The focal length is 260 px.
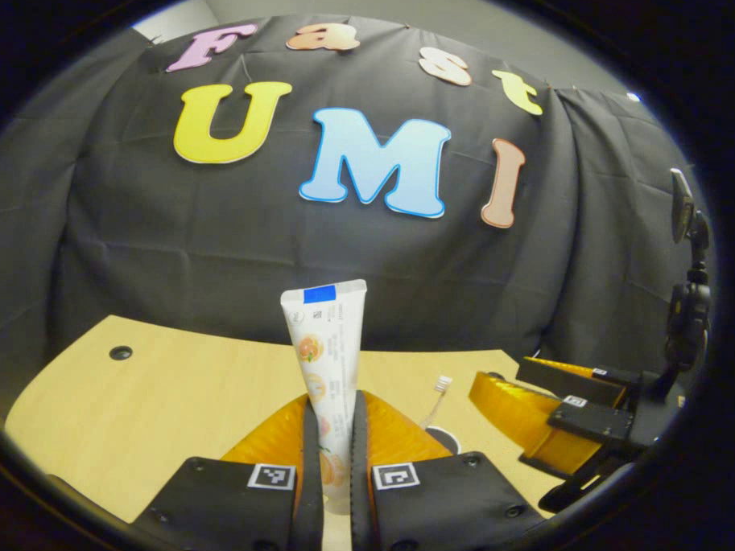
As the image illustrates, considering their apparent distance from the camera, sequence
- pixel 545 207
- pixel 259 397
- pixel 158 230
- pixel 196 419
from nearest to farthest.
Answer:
pixel 196 419, pixel 259 397, pixel 158 230, pixel 545 207

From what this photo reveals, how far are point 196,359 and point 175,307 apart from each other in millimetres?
295

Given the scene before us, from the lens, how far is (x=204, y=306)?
637 millimetres

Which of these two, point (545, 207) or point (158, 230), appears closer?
point (158, 230)

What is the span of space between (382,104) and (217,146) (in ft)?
1.73

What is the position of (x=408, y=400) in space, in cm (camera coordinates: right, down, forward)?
(8.9, 28.1, 44.7)

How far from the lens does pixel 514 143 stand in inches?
28.42

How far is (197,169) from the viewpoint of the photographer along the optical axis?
55.9cm

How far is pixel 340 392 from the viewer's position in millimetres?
99

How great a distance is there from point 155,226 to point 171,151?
10.79 inches

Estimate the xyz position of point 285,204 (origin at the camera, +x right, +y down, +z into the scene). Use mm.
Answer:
(-223, -227, 657)

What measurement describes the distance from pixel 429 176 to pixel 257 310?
2.273 feet

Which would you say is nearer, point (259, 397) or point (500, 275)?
point (259, 397)

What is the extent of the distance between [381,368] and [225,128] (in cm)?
88.8

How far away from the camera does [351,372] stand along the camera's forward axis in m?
0.10

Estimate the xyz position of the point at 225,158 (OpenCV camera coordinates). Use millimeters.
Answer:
(-401, -396, 585)

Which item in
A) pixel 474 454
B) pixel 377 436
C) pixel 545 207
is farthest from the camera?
pixel 545 207

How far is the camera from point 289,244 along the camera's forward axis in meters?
0.68

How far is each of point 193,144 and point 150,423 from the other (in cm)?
81.1

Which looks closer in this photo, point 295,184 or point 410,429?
point 410,429

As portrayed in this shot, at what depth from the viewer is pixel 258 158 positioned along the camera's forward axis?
606 mm

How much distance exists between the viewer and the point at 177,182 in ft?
1.79

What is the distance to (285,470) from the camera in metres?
0.06
